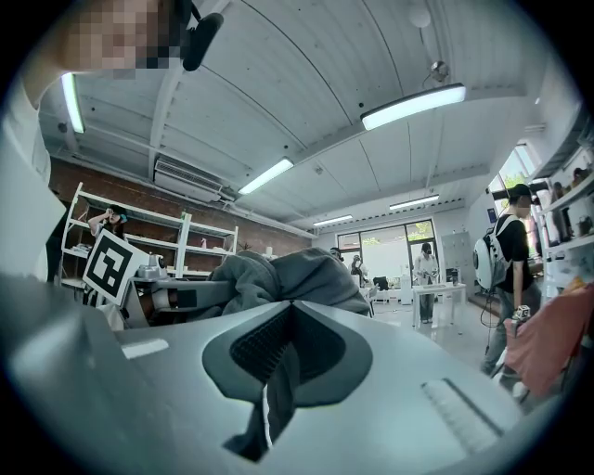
Point [385, 287] appears at a camera distance of 12.5 ft.
From the camera's viewpoint, the closer of point [385, 211] and point [193, 257] is point [193, 257].
The range from the camera to point [393, 206] is 9.6 ft.
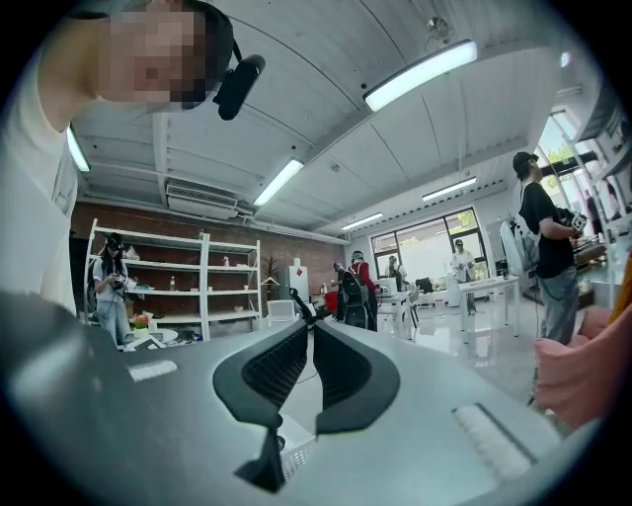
Point [440, 279] appears at a camera distance of 12.0 ft.
From the camera's viewpoint, the closer of point [199, 254] and point [202, 167] is point [202, 167].
The range from the camera to point [296, 144] is 5.9 ft.
